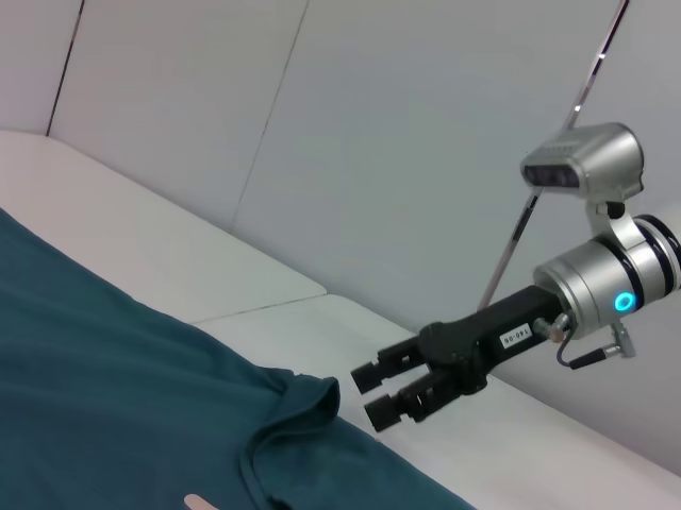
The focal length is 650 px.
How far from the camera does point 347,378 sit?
0.642 m

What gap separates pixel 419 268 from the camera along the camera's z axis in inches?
34.01

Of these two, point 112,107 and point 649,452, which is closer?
point 649,452

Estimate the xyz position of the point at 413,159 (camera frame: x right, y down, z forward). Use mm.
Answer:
(105, -131, 854)

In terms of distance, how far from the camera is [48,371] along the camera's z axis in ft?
1.460

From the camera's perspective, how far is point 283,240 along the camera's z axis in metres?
0.949

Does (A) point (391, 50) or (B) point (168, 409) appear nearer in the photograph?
(B) point (168, 409)

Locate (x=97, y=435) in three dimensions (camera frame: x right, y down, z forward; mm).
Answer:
(-146, 109, 403)

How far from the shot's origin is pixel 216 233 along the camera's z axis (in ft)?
3.131

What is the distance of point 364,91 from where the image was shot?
0.874 meters

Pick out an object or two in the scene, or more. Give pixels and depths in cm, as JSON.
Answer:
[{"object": "bunched cloth", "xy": [298, 398], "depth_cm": 51.2}, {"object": "grey wall", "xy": [374, 159], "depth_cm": 87.7}]

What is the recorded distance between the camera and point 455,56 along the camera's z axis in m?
0.820

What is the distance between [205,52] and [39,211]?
1.214ft

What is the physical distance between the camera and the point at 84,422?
40.9cm

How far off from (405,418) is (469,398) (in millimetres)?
138

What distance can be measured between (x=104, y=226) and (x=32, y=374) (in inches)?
14.99

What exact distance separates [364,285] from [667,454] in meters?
0.419
